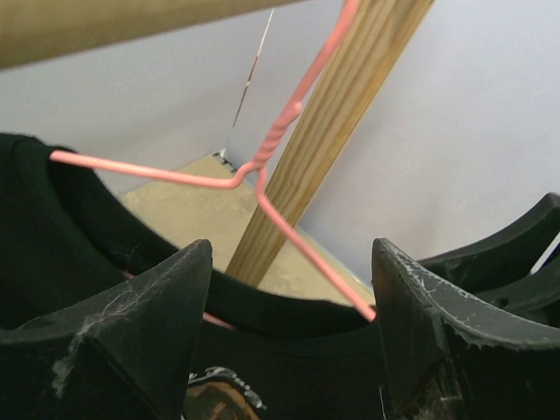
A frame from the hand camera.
Prompt: Determine the axial distance between the fingertips and the collar at pixel <48, 202>. Report lengths in metres.
Response: 0.044 metres.

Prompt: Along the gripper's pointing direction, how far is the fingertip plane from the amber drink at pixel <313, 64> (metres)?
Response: Not in this picture.

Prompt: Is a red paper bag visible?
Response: No.

